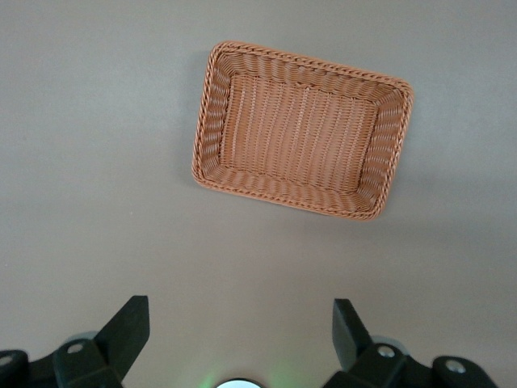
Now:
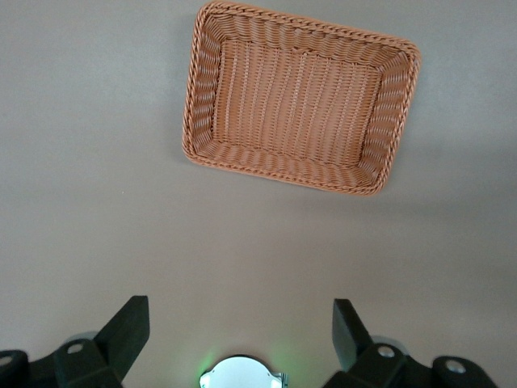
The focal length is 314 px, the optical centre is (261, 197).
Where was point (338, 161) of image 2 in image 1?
[337, 187]
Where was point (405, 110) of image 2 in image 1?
[400, 141]
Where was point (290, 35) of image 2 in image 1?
[294, 72]
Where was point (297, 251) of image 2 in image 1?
[298, 274]
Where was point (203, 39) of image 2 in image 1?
[215, 73]
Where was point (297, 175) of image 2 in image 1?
[299, 200]
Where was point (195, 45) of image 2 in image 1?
[208, 79]
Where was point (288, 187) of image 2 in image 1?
[291, 212]
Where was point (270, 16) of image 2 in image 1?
[276, 55]
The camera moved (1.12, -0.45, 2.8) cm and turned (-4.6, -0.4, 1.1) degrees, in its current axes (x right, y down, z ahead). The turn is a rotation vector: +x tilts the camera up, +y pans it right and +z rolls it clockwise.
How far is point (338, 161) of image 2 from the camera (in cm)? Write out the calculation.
Match in image 1: (337, 187)
Lens distortion: small
Corrected for the turn = (337, 187) rotated by (4.6, 0.4, -1.1) degrees = (339, 160)
Parallax in x = 339 - 338 = 1 px, too small to triangulate
Depth by eye: about 57.2 cm
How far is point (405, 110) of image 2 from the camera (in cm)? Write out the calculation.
Match in image 1: (400, 141)
Lens distortion: small
Corrected for the turn = (400, 141) rotated by (4.6, 0.4, -1.1) degrees = (404, 112)
Parallax in y = 112 - 110 = 2 px, too small to triangulate
Depth by eye: about 47.9 cm
